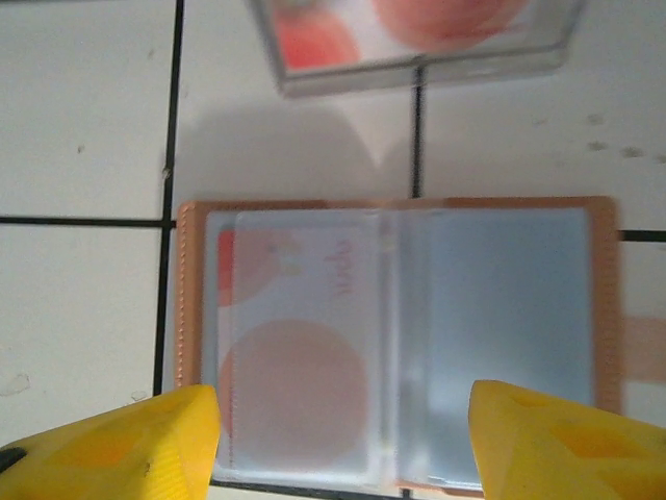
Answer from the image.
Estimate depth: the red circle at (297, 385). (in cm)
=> 14.6
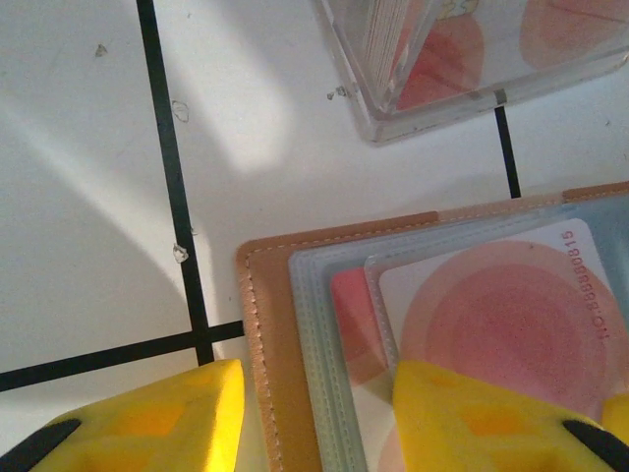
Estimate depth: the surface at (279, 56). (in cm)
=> 10.4
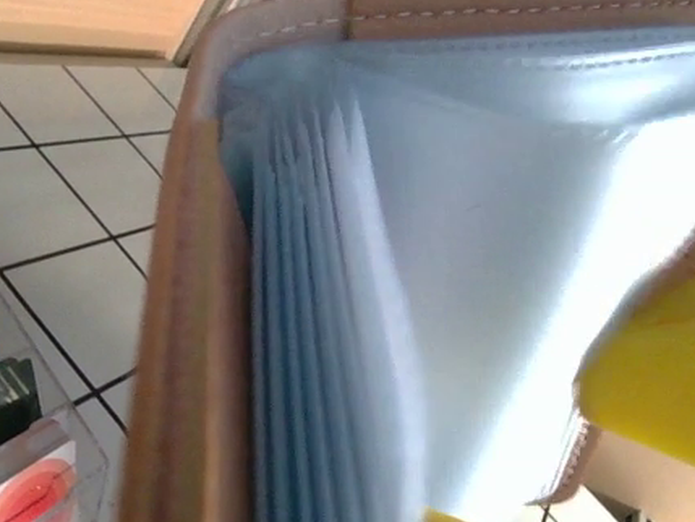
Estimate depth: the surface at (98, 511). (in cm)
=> 31.4
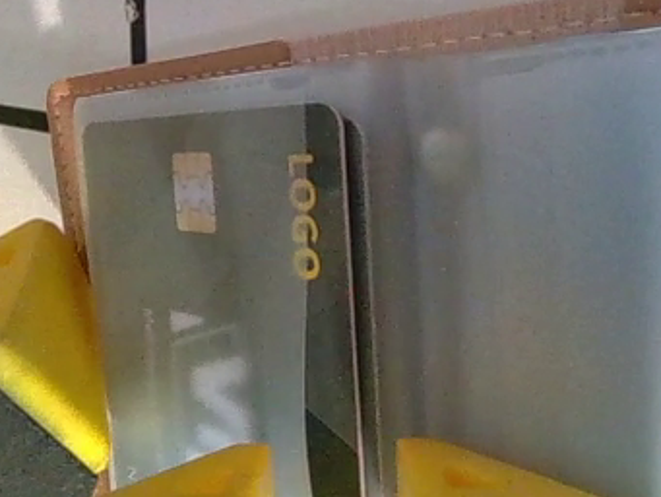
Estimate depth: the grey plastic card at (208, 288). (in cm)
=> 10.7
